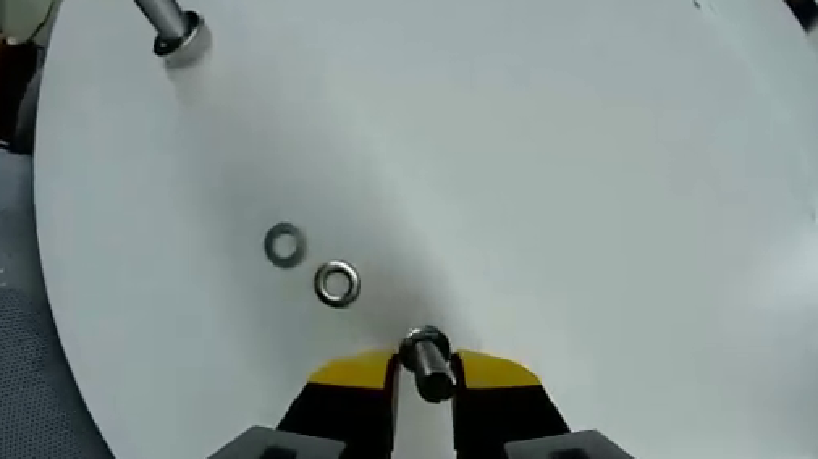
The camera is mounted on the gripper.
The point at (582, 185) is 0 millimetres above the work surface.
